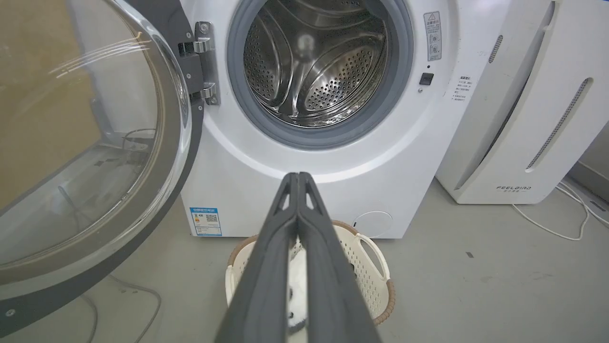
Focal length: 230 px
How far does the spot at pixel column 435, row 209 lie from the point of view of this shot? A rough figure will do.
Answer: around 34 inches
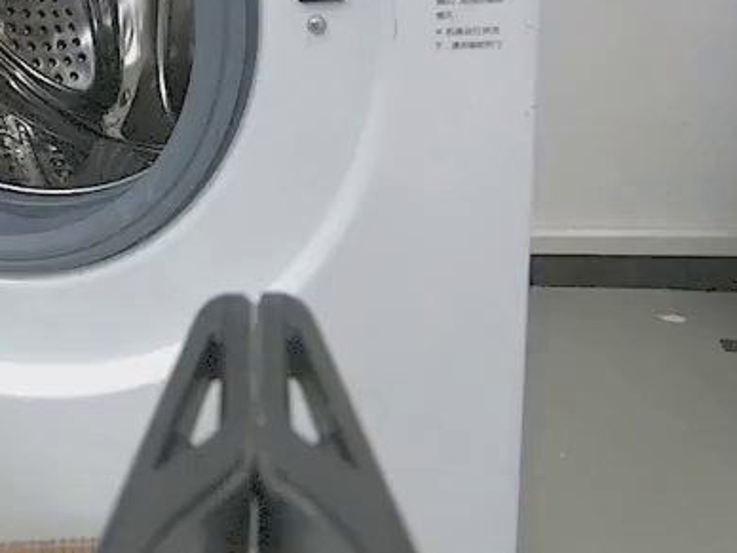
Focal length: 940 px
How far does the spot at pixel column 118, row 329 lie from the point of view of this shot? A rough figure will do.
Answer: around 22 inches
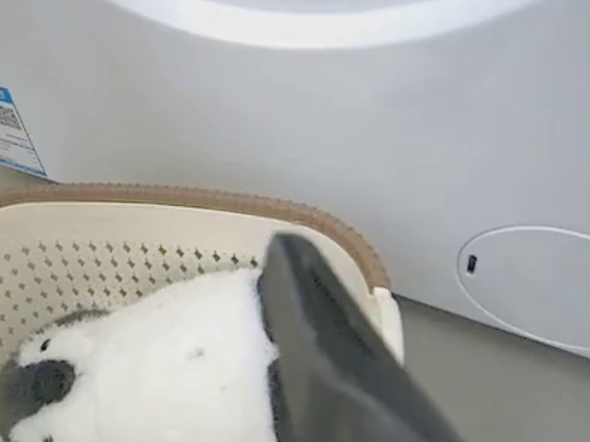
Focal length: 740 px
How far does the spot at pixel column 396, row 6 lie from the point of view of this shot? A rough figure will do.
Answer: around 16 inches
